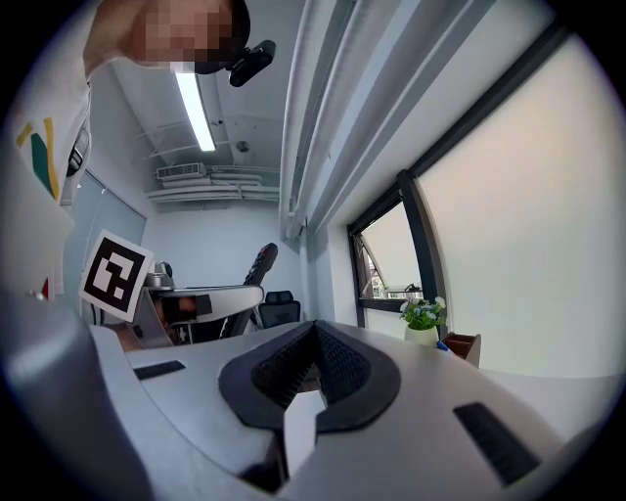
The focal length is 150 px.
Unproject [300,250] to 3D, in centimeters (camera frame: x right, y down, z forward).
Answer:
(-22.7, 7.8, 222.2)

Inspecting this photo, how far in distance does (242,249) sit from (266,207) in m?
0.91

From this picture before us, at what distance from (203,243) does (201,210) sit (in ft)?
2.29

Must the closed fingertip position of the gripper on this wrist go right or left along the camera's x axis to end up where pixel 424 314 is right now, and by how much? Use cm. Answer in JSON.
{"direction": "right", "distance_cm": 35.4}

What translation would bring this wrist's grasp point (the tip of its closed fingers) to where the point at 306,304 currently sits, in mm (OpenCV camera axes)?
(-120, 766, 1864)

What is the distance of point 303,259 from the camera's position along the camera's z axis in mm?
2135

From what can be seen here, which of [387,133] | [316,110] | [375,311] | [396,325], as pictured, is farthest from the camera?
[316,110]

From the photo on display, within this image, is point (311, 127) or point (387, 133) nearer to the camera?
point (387, 133)

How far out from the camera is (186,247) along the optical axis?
2.13 m

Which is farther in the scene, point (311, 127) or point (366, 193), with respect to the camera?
point (311, 127)

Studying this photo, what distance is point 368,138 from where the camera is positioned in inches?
33.09

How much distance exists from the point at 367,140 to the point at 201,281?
9.286 feet

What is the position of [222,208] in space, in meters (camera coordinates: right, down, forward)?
(-1.780, -0.705, 2.515)

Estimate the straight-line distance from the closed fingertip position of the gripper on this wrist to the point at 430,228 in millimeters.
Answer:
966

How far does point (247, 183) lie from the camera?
2.28 m

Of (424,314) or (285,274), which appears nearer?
(424,314)

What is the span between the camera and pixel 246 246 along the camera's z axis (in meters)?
2.40

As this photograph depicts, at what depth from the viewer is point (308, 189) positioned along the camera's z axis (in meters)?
1.33

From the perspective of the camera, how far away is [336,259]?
158.1 cm

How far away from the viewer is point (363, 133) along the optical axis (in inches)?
33.13

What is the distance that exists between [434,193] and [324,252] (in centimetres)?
131.0

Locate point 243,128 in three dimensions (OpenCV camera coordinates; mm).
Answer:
(-1068, -1722, 1712)

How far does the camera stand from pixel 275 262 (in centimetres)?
243.1

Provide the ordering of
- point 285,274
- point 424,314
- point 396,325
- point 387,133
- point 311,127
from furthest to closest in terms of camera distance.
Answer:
point 285,274 → point 311,127 → point 396,325 → point 387,133 → point 424,314

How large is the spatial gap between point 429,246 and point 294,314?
1595mm

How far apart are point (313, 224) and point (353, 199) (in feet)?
3.27

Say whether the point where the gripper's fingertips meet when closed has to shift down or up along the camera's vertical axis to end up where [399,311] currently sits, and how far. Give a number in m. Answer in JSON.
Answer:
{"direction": "down", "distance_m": 0.431}
